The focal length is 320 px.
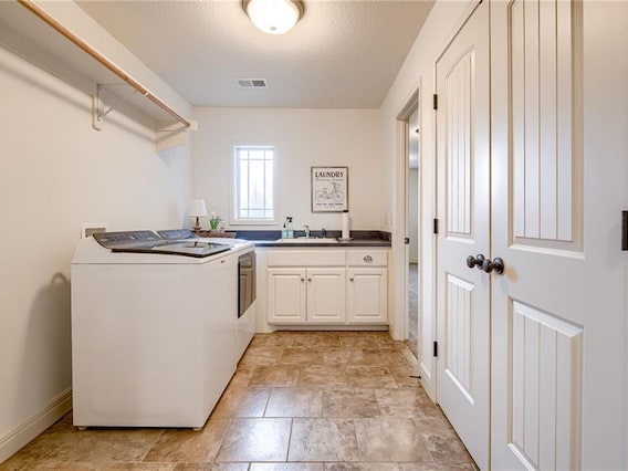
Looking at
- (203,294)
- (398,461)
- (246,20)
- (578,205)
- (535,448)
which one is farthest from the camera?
(246,20)

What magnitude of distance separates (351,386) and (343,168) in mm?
2238

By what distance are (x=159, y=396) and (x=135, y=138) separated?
181 centimetres

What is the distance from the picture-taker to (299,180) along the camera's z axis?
354cm

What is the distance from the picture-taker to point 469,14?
1409mm

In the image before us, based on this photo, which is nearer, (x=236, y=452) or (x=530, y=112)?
(x=530, y=112)

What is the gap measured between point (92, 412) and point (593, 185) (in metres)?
2.21

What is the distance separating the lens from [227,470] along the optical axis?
136 centimetres

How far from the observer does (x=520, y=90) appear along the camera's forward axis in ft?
3.47

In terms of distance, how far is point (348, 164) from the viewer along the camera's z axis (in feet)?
11.6

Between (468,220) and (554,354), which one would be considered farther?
(468,220)

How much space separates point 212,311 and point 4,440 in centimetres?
99

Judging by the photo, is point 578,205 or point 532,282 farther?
point 532,282

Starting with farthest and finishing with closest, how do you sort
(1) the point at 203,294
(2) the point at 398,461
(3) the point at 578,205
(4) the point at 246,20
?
(4) the point at 246,20 > (1) the point at 203,294 > (2) the point at 398,461 > (3) the point at 578,205

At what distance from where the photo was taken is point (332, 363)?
2412 mm

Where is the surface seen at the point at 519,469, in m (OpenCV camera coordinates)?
(0.68, 0.78, 1.06)

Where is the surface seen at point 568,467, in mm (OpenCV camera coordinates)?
(688, 625, 864)

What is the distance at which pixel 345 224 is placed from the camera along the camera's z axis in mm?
3410

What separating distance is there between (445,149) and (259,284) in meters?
2.07

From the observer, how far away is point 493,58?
121cm

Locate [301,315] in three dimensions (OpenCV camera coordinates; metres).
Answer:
(-0.12, 0.76, 3.07)

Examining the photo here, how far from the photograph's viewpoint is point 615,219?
710 millimetres

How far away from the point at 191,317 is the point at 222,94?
2328 millimetres
